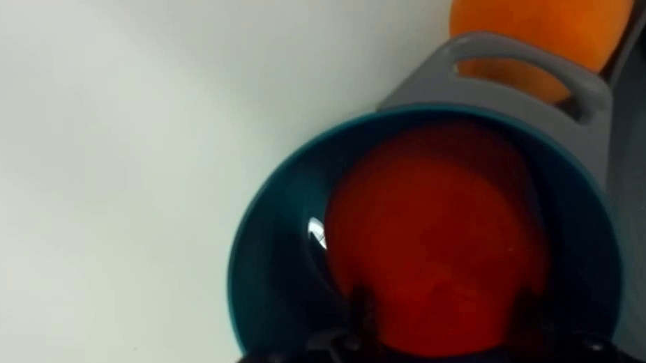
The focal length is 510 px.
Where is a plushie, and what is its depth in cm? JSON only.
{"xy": [436, 239], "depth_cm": 15.2}
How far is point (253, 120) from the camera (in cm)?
21.4
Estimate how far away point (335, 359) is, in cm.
12.1
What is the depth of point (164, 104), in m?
0.213
